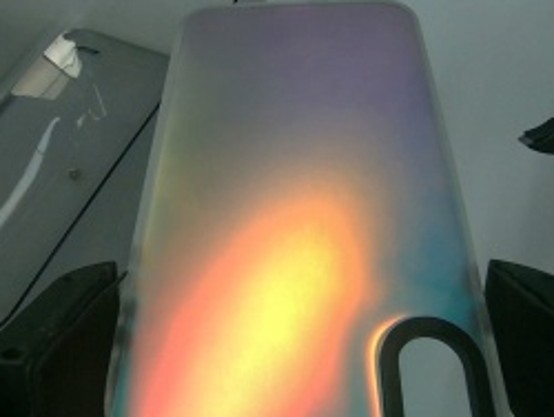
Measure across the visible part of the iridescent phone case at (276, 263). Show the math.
True size ≈ 6.6 cm
Opposite edges: (134, 263), (473, 263)
Size in pixels = 473 - 134 = 339 px
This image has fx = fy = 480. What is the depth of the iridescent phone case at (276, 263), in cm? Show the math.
Distance = focal length × true size / size in pixels = 480 × 6.6 / 339 = 9.3 cm
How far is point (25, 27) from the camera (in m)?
0.352
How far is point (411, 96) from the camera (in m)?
0.118
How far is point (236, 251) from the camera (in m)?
0.095
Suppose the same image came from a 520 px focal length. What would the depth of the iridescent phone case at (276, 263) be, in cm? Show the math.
Distance = focal length × true size / size in pixels = 520 × 6.6 / 339 = 10.1 cm
